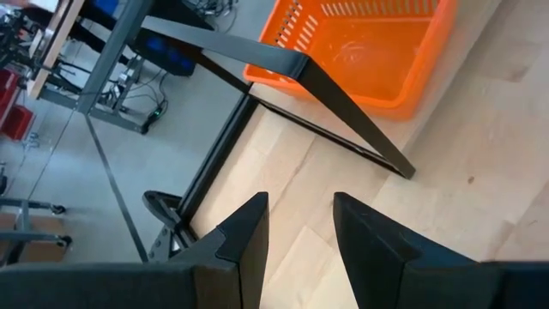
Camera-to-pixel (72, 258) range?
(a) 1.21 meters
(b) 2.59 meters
(b) 2.59 meters

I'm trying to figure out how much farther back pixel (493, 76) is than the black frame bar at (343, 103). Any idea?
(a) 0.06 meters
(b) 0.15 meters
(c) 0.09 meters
(c) 0.09 meters

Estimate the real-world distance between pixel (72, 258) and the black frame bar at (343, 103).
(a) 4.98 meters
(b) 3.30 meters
(b) 3.30 meters

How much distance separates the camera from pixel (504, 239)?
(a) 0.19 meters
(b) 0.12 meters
(a) 0.19 meters

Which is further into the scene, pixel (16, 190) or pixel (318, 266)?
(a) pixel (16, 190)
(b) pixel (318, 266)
(a) pixel (16, 190)

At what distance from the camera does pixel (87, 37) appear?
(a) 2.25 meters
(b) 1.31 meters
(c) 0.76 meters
(a) 2.25 meters

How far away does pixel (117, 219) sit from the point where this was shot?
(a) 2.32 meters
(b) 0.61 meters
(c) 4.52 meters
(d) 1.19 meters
(a) 2.32 meters

